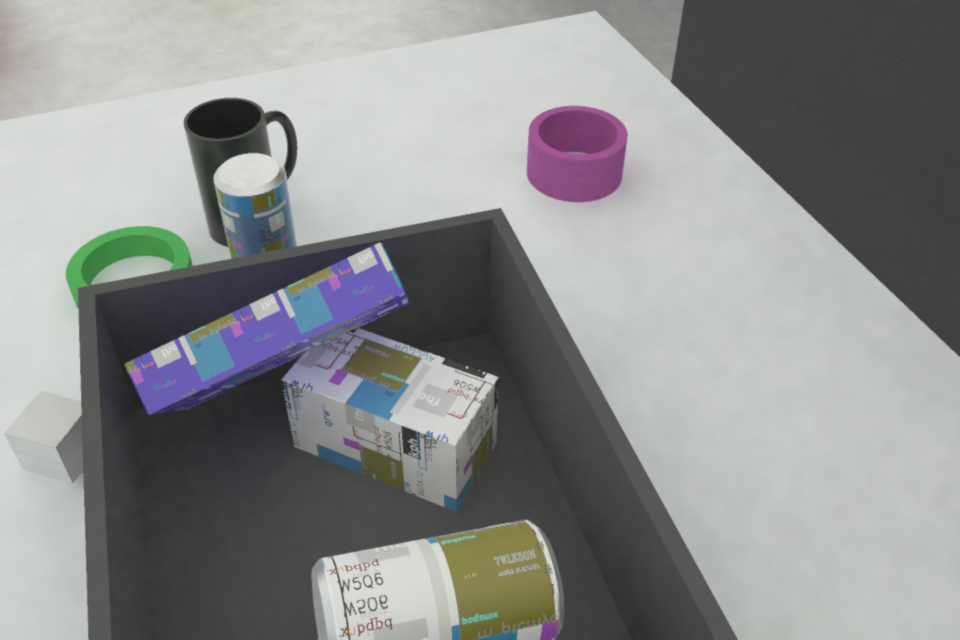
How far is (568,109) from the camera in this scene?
94.9 cm

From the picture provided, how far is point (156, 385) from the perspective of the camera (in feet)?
1.930

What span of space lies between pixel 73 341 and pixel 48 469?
139 millimetres

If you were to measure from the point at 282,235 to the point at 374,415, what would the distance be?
0.192 m

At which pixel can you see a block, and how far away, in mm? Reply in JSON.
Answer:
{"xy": [49, 437], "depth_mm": 656}

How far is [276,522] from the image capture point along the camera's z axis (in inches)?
25.72

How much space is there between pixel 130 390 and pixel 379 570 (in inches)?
12.40

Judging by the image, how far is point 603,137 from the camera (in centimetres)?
95.4

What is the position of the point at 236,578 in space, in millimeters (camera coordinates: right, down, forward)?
(-157, 167, 622)

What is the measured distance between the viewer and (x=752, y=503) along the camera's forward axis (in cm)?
67.2

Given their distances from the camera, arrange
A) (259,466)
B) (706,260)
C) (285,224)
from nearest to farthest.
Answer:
1. (259,466)
2. (285,224)
3. (706,260)

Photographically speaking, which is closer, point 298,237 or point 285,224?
point 285,224

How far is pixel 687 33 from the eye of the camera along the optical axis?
1.273 metres

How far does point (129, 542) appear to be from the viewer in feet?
1.879

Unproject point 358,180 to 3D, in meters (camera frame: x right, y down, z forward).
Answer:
(-0.119, -0.136, 0.942)

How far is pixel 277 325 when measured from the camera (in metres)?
0.594

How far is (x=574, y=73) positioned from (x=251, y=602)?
2.335 ft

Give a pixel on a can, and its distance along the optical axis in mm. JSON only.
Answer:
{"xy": [444, 588], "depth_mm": 482}

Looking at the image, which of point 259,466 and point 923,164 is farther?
point 923,164
